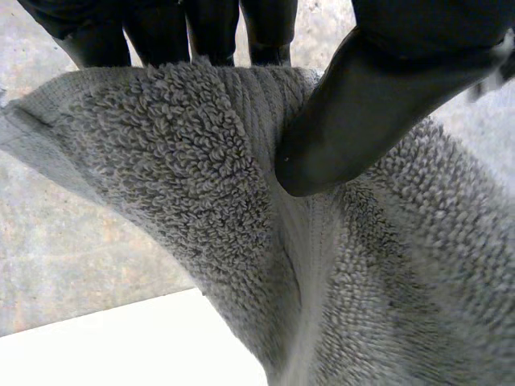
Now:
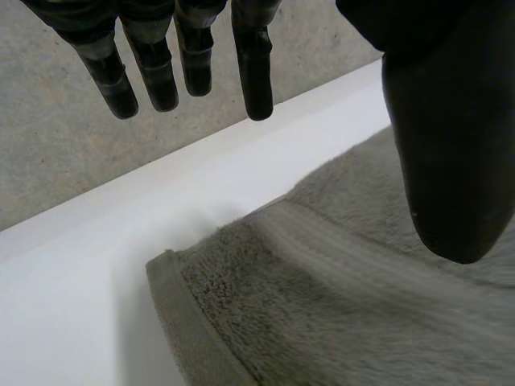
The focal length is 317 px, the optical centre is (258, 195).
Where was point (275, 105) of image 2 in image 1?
hidden
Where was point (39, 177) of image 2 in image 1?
[77, 291]
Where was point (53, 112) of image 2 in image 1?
[105, 246]
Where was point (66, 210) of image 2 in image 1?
[86, 325]
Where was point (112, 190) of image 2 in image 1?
[126, 317]
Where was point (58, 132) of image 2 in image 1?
[103, 261]
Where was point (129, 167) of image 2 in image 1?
[146, 296]
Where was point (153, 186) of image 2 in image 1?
[157, 328]
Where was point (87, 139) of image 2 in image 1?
[122, 269]
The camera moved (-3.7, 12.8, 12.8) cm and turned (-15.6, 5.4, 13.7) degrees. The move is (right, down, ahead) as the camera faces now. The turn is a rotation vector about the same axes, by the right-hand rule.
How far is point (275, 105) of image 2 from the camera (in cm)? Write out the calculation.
Same point in image 1: hidden, so can't triangulate
Depth by eye ≈ 60.3 cm
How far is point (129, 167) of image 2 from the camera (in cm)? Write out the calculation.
Same point in image 1: (146, 296)
Lens distortion: small
Corrected for the turn = (146, 296) rotated by (15.6, -5.4, -13.7) degrees = (136, 235)
Shift in y = 235 - 167 = 68 px
Pixels from centre = 235 - 195 = 40 px
Depth = (focal length × move down - pixels from centre × move ahead) / shift = (317 × 12.8 - 40 × 12.8) / 68 = (4057.6 - 512) / 68 = 3545.6 / 68 = 52.1 cm
